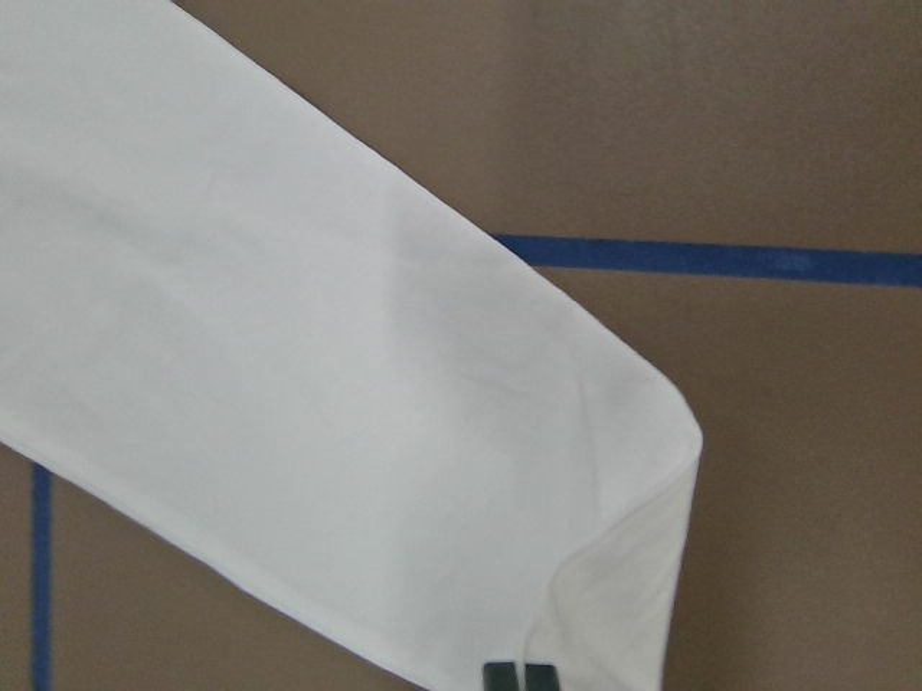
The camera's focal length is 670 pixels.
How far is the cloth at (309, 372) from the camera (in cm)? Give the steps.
True span ≈ 16.6 cm
Edge pixels: (197, 556), (423, 189)
Span in pixels = sqrt((423 - 197)^2 + (556 - 189)^2) = 431 px
Depth = focal length * true span / span in pixels = 670 * 16.6 / 431 = 25.8 cm
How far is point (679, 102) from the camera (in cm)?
21.3
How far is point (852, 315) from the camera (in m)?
0.205
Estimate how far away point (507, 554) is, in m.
0.233
